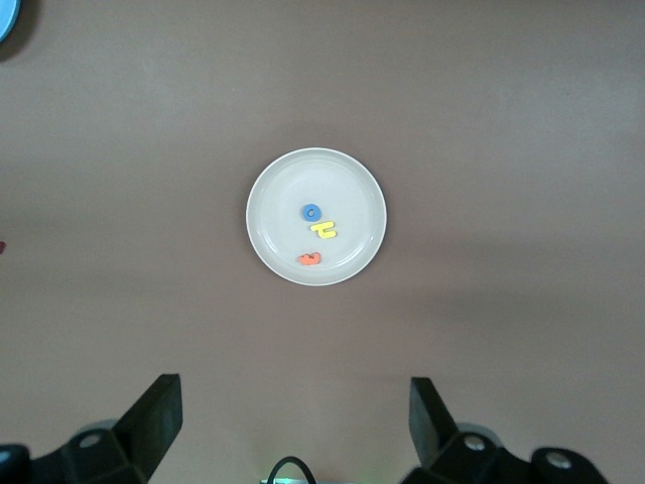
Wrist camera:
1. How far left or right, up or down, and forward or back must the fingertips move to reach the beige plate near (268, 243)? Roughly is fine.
Looks like 7 centimeters left, 1 centimeter up and 42 centimeters forward.
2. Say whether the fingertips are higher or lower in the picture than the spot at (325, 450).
In the picture, the fingertips appear higher than the spot at (325, 450).
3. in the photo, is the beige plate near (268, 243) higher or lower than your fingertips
The beige plate near (268, 243) is higher in the photo.
